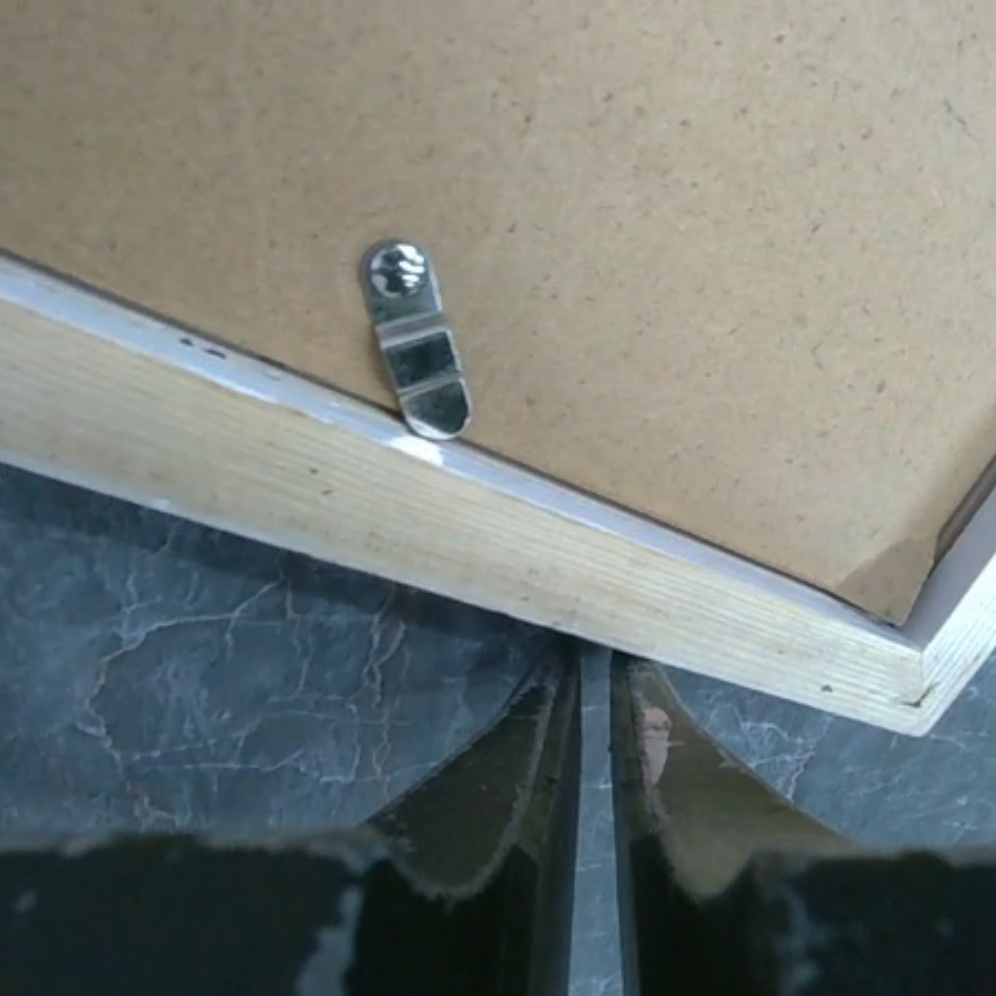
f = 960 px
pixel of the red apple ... Not found
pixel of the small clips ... (413, 358)
